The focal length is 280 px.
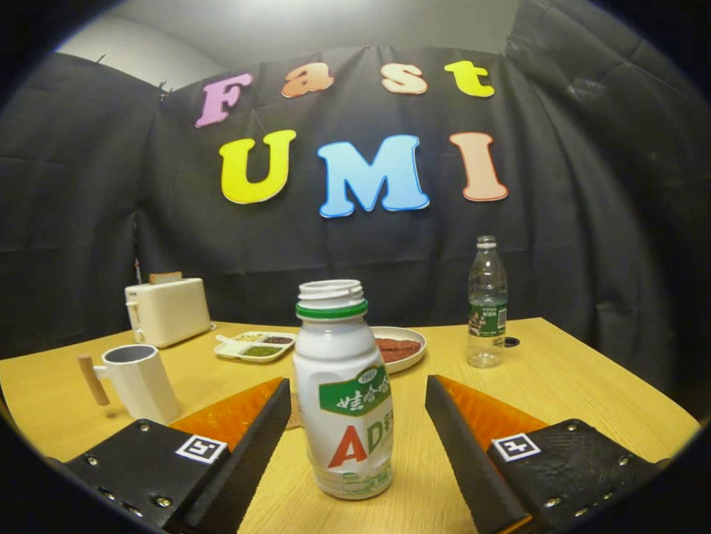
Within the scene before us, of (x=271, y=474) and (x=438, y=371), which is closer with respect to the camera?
(x=271, y=474)

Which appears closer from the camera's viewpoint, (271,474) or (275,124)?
(271,474)

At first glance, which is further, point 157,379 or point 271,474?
point 157,379

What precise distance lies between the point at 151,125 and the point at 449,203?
1635 mm

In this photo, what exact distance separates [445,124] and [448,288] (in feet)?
2.118

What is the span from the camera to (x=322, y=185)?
0.891 m

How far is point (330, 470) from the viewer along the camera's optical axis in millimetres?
117

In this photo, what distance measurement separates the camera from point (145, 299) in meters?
0.535

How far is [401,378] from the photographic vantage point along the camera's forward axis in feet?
1.279

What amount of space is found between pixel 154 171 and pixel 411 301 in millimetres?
1349

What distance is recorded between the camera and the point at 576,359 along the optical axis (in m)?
0.317

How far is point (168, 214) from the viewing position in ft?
3.297

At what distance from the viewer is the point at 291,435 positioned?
24.7 centimetres

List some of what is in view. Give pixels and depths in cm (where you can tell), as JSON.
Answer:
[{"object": "coaster", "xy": [295, 414]}, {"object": "cup", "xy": [138, 380], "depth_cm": 21.4}, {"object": "clear water bottle", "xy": [486, 305]}, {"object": "round plate", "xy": [398, 347], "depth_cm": 47.7}, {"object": "divided tray", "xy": [254, 347], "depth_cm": 52.4}, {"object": "cream toaster", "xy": [167, 310], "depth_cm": 59.0}]

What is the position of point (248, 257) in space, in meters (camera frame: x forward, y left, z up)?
(0.945, 0.384, 0.041)

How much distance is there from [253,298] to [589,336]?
1.159m

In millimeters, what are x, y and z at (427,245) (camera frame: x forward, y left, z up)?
(831, -222, 77)

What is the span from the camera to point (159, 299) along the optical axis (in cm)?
56.9
